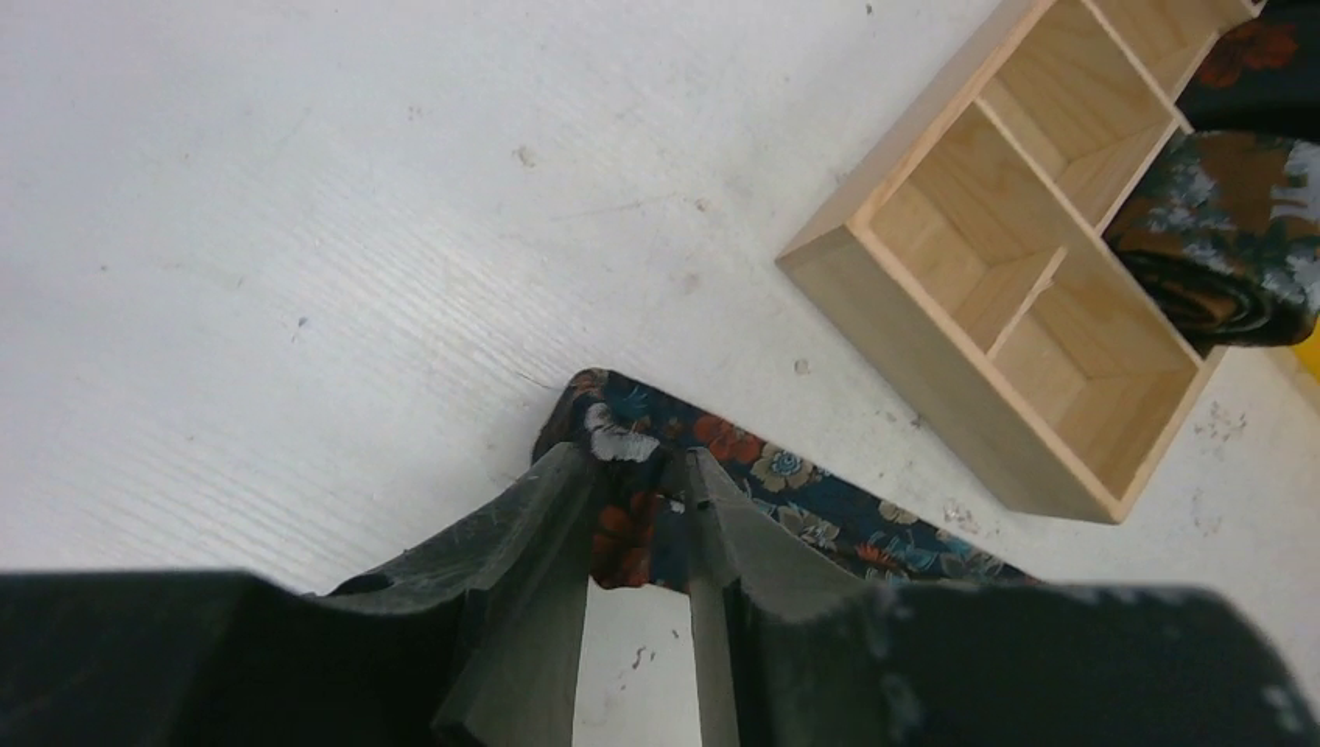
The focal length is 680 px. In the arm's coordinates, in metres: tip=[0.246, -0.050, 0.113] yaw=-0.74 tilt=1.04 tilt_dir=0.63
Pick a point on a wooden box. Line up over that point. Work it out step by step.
Wooden box: at (950, 260)
Going straight down, the gripper lands at: (555, 460)
Offset right in the picture ≈ 0.174 m
Offset up in the picture ≈ 0.090 m
Picture right, in the arm's axes = (cos(yaw), sin(yaw)) = (cos(-0.74), sin(-0.74)) = (0.738, -0.674)
Picture up, in the arm's axes = (-sin(yaw), cos(yaw)) = (0.674, 0.738)
Move = offset right · picture right + offset up · picture up = 0.174 · (0.738, -0.674) + 0.090 · (0.674, 0.738) = (0.189, -0.051) m
Target = tip + move = (0.246, -0.050) + (0.189, -0.051) = (0.435, -0.101) m
Distance to move = √(0.189² + (-0.051)²) = 0.196 m
Lined up already (within 0.02 m)? 0.196 ≥ 0.02, so no
